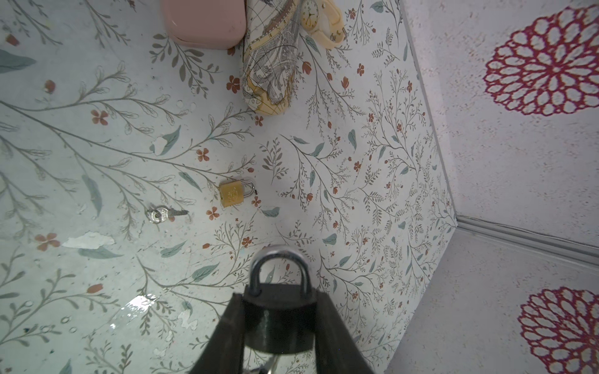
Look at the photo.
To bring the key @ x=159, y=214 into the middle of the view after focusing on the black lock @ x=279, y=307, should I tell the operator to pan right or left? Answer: left
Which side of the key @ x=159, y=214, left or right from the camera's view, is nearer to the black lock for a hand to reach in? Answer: right
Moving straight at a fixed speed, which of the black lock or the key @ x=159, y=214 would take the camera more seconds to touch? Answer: the key
